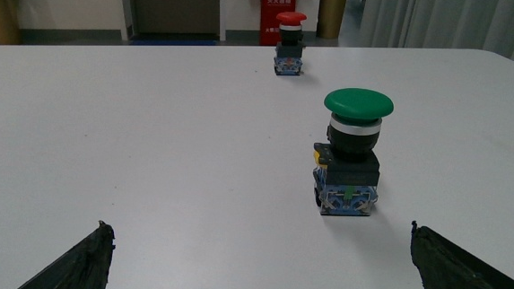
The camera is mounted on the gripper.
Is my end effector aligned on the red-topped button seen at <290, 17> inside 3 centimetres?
Nope.
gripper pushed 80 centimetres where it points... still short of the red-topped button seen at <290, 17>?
Nope.
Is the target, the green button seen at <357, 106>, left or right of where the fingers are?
Right.
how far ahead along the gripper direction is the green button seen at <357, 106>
Roughly 4.4 inches.
